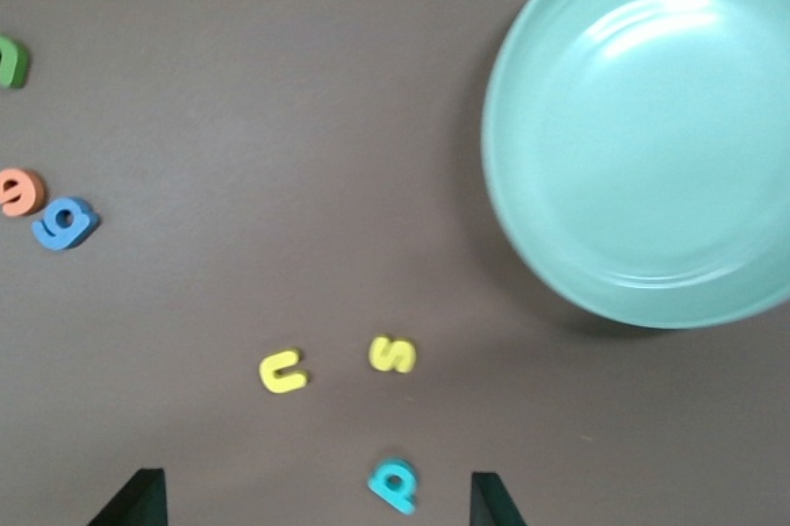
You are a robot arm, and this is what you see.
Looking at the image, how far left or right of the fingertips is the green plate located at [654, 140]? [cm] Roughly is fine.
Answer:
17 to the right
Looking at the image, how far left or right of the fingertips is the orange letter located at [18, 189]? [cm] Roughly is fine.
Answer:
18 to the left
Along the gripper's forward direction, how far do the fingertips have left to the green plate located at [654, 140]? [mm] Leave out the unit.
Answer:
123
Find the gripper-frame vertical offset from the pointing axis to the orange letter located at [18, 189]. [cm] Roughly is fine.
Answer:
10 up
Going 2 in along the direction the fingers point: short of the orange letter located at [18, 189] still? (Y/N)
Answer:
Y.
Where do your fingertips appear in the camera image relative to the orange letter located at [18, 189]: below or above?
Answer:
Below.
